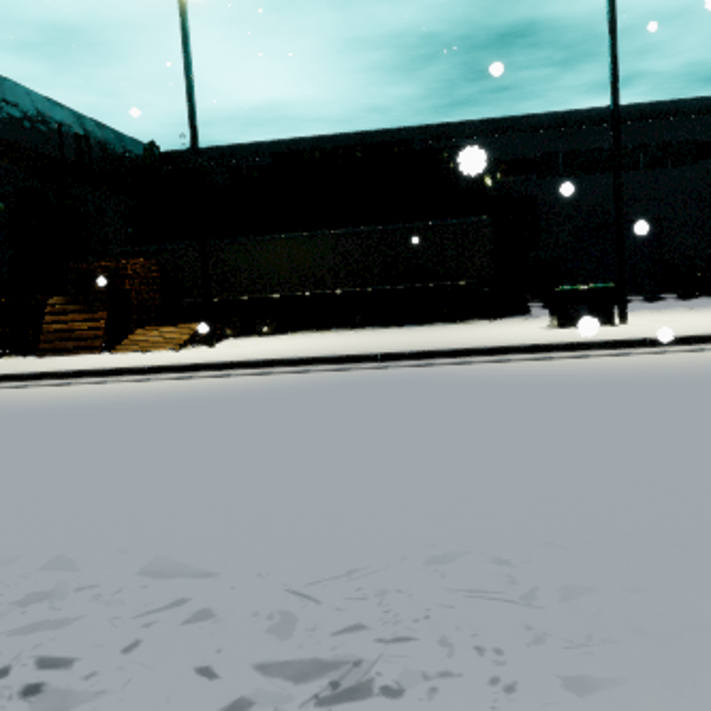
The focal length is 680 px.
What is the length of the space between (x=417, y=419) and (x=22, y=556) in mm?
4333

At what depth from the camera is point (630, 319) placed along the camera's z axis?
18.7m

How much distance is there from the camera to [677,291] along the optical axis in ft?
128

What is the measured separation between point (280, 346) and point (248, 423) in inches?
362

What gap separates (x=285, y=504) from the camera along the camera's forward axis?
181 inches

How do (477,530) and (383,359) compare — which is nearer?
(477,530)

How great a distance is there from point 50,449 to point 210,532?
3.85 metres

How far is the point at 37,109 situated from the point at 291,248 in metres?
13.5

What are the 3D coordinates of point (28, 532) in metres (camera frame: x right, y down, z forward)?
(-2.10, 1.14, 4.42)

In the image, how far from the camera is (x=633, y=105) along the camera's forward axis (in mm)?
38346

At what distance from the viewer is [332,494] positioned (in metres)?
4.77

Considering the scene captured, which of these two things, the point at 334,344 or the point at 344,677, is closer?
the point at 344,677

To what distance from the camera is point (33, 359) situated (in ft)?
61.8

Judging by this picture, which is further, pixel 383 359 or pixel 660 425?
pixel 383 359

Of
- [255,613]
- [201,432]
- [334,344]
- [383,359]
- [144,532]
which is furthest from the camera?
[334,344]

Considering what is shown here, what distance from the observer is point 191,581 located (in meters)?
3.43

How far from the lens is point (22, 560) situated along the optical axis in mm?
3889

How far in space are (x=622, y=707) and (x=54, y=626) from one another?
7.69 ft

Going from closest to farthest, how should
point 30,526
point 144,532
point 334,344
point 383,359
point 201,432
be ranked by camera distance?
point 144,532 < point 30,526 < point 201,432 < point 383,359 < point 334,344

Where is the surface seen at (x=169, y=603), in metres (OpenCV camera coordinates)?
(-0.87, 1.16, 3.21)

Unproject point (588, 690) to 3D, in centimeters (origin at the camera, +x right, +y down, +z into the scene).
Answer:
(77, 111, 226)

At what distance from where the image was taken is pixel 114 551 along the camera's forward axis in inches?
154

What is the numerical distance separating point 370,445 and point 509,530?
8.46 feet
